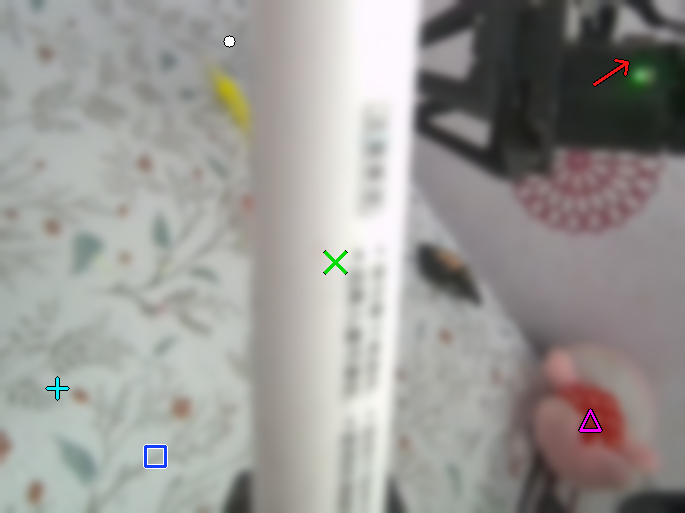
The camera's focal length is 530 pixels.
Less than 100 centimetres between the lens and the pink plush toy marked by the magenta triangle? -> Yes.
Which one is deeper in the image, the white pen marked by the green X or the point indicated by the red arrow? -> The point indicated by the red arrow.
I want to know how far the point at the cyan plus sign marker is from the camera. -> 29.8 centimetres.
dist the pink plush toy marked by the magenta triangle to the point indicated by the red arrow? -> 38.7 centimetres.
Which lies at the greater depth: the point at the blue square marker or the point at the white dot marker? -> The point at the white dot marker.
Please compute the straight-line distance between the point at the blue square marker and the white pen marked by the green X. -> 30.8 centimetres.
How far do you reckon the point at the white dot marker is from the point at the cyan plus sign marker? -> 40.9 centimetres.
